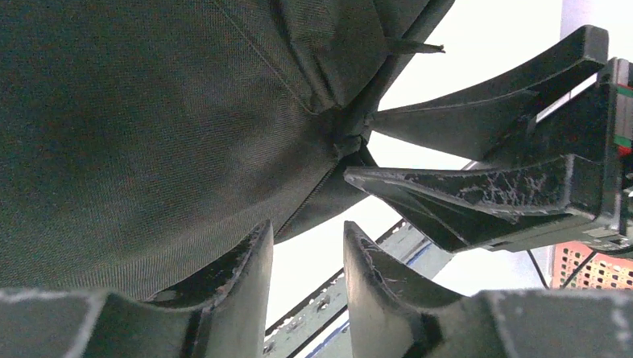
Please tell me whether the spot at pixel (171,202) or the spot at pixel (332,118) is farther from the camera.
The spot at pixel (332,118), by depth.

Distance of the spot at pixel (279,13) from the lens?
It's 0.157 meters away.

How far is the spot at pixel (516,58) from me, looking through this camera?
Looks like 0.509 meters.

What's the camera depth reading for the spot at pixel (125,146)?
It's 0.146 meters away.

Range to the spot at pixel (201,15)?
Depth: 0.147 meters.

